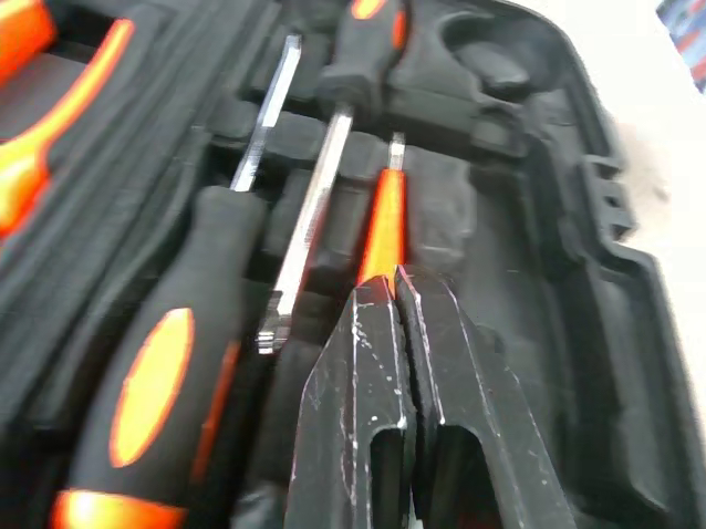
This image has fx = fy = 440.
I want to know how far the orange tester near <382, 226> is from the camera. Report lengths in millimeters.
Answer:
113
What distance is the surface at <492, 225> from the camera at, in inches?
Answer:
5.7
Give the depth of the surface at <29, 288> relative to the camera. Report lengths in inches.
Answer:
3.3
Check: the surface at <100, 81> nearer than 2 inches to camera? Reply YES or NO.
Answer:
NO
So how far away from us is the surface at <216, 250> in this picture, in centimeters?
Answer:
9.8
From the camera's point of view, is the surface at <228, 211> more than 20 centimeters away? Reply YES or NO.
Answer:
NO
